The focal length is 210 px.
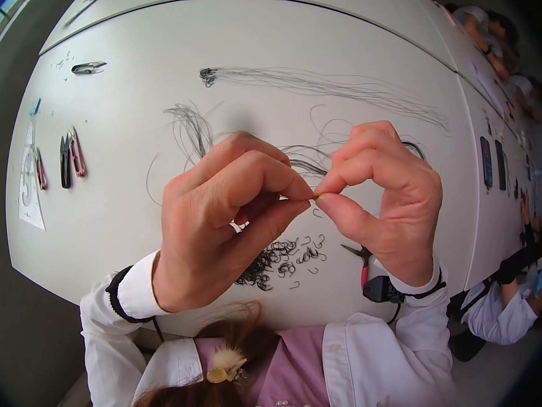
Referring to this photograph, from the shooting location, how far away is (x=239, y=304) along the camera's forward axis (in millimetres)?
257

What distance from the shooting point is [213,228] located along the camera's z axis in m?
0.087

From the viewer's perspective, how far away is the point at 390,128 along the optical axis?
12.6cm

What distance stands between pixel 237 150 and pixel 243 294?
21.5 centimetres

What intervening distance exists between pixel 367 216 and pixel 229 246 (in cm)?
7.7

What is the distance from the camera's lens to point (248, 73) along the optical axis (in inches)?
9.87

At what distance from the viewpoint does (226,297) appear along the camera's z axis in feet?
0.839

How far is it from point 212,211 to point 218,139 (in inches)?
7.54

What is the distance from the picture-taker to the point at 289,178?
10.2 centimetres

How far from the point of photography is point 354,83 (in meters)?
0.275

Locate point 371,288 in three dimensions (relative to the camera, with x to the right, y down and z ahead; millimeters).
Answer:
(126, 105, 221)

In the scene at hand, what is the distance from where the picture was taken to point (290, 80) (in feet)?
0.851

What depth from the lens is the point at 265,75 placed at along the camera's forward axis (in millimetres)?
254

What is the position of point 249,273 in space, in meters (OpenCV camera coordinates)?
(-0.026, 0.090, 0.257)

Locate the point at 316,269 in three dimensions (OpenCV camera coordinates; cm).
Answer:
(6.3, 9.0, 27.2)
